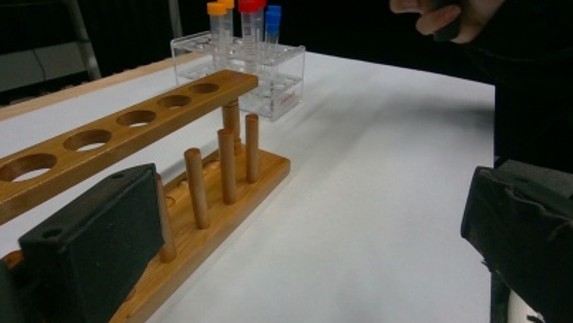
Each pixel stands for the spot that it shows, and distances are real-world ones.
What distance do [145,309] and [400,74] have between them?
1.721ft

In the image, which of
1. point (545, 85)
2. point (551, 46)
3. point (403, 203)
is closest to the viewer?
point (403, 203)

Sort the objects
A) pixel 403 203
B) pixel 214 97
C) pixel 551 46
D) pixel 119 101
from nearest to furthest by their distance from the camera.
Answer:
pixel 214 97
pixel 403 203
pixel 551 46
pixel 119 101

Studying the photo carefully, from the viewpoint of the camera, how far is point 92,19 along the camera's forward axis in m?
2.039

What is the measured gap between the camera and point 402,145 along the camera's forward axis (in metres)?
0.336

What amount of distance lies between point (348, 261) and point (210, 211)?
0.101 metres

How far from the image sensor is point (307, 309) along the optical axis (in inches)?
6.91

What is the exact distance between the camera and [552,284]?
0.208 feet

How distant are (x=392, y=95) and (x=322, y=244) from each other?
12.40 inches

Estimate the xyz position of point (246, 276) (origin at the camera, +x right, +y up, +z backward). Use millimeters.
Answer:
(-25, -72, -191)

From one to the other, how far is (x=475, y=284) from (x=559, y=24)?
10.90 inches

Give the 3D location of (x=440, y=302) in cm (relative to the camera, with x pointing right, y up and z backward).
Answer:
(9.2, -8.4, -18.2)

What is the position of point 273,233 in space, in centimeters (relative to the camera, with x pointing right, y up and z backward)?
(-1.0, -5.2, -22.3)

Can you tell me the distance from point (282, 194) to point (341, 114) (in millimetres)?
181

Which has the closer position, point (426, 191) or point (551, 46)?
point (426, 191)

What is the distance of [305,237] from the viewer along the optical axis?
221 millimetres

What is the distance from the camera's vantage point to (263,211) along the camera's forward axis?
242 mm

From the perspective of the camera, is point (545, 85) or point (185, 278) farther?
point (545, 85)

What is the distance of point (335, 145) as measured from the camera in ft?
1.090

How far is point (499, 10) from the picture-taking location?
1.005 ft

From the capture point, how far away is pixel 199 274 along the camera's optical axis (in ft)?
0.630

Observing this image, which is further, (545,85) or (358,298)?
(545,85)

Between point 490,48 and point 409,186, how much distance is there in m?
0.190
